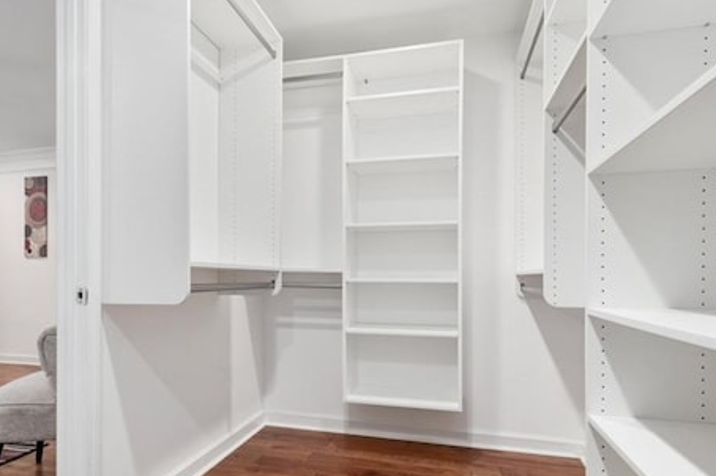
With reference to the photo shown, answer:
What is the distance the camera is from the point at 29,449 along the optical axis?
2600mm

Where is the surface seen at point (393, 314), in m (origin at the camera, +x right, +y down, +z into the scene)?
(0.21, 0.47, 3.01)

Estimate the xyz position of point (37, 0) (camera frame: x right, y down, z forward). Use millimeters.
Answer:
(-1688, -1243, 2530)

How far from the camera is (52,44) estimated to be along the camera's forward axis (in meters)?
3.02

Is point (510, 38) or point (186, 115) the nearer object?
point (186, 115)

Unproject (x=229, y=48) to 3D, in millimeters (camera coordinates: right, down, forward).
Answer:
(-715, -1039, 2732)

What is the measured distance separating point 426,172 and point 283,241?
100 cm

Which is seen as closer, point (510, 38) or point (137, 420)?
point (137, 420)

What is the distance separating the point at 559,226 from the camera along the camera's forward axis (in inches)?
86.4

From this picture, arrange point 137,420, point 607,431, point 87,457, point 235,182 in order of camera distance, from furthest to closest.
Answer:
point 235,182
point 137,420
point 87,457
point 607,431

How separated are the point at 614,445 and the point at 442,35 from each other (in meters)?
2.53

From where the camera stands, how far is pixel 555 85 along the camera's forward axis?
1914mm

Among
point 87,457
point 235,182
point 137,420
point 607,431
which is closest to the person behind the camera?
point 607,431

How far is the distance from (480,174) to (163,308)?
6.40 feet

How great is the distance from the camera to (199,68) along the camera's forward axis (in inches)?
99.7

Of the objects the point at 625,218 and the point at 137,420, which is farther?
the point at 137,420

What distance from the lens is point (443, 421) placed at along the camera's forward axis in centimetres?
294

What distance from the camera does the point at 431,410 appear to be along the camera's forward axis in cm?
295

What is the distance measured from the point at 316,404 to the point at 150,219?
1908 millimetres

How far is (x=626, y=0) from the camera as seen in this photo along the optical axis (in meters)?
1.22

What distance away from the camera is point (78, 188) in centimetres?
167

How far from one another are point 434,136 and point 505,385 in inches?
60.1

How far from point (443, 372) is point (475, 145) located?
4.47 ft
